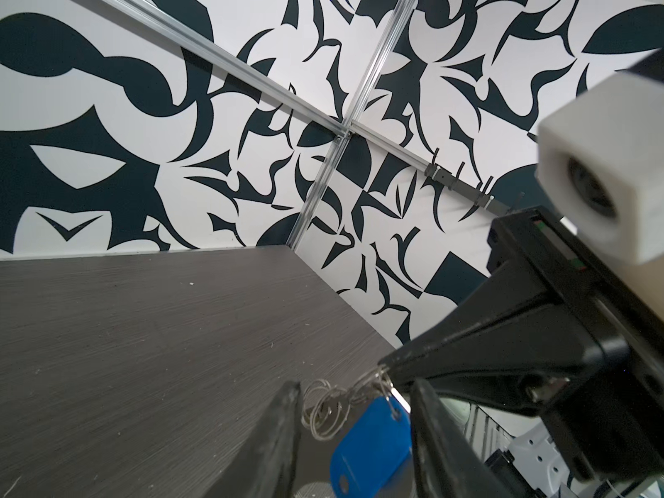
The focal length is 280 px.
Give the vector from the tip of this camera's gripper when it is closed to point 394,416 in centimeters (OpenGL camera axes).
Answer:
(1.8, -1.3, -1.2)

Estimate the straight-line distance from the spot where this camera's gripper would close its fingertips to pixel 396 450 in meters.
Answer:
0.029

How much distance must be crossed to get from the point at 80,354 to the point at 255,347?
24.7 cm

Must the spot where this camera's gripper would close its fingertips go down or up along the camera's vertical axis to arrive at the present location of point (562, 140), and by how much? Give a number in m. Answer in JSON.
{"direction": "up", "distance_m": 0.072}

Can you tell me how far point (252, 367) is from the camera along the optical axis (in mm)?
514

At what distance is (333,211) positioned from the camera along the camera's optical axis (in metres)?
0.960

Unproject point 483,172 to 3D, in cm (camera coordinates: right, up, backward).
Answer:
(39.8, 18.8, -69.4)

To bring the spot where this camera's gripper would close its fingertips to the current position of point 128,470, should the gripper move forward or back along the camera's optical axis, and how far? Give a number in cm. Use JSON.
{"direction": "forward", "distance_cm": 23.8}

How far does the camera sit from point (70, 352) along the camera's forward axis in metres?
0.406

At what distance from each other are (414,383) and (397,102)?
0.878 metres

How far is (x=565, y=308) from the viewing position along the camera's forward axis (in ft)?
0.322

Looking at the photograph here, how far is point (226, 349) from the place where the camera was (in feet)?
1.710

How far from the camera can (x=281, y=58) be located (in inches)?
24.77

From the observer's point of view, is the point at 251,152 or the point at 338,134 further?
the point at 338,134

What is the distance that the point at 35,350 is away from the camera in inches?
15.39

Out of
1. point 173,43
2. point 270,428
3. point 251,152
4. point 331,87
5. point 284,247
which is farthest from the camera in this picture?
point 284,247

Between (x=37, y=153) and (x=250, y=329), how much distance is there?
16.75 inches

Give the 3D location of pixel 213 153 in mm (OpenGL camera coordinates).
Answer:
(-269, 206, -651)

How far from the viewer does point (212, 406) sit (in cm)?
42.9

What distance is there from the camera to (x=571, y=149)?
0.061 m

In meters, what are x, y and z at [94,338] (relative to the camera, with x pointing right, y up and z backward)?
(-0.340, -0.119, -0.434)

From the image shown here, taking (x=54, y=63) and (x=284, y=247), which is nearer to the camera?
(x=54, y=63)

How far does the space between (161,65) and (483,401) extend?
632 mm

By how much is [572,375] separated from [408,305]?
75.5 centimetres

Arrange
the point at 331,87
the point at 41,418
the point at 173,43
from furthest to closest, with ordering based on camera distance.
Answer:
the point at 331,87, the point at 173,43, the point at 41,418

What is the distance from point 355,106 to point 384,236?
39.9 cm

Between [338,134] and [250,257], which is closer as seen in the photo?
[250,257]
